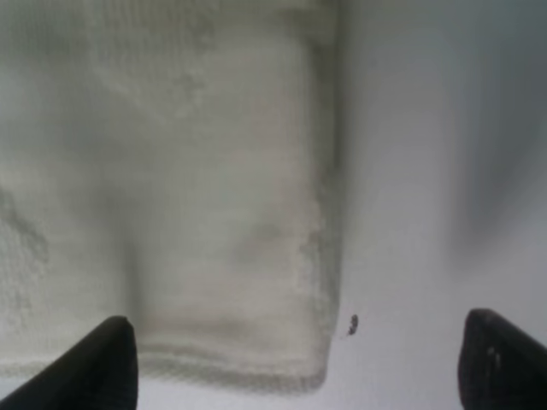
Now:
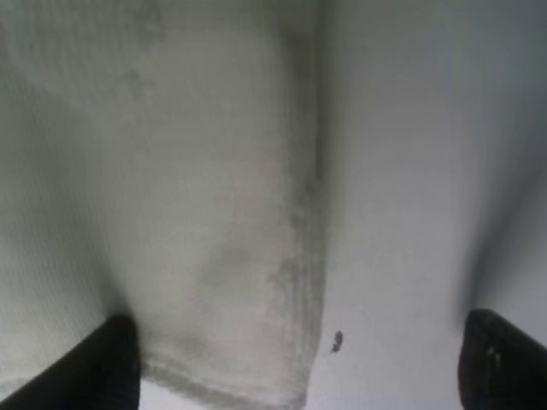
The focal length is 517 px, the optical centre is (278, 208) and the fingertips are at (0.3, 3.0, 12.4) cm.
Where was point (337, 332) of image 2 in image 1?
[353, 316]
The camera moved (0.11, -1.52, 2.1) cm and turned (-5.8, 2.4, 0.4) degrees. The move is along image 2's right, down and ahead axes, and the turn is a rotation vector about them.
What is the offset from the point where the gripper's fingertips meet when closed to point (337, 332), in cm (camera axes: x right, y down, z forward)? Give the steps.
Match in image 1: (353, 316)
Lens distortion: small
Corrected for the turn = (353, 316) rotated by (5.8, -2.4, -0.4) degrees = (331, 261)
Parallax in y = 261 - 332 = -71 px
Pixels from centre = 261 - 208 = 53 px
Depth = (focal length · move down - pixels from centre · move ahead) / parallax = (517 · (-1.52) - 53 · 2.1) / (-71) = (-785.84 - 111.3) / (-71) = -897.14 / (-71) = 12.6 cm
Right of the camera = (x - centre x) · depth / focal length = (337 - 278) · 12.6 / 517 = 1.4 cm
Down from the camera = (y - centre y) · depth / focal length = (332 - 208) · 12.6 / 517 = 3.0 cm
Offset = (right, down, depth) - fingertips = (1.4, 3.0, 12.6) - (0.3, 3.0, 12.4) = (1.1, 0.0, 0.2) cm
Would closing now pinch that exact spot? yes
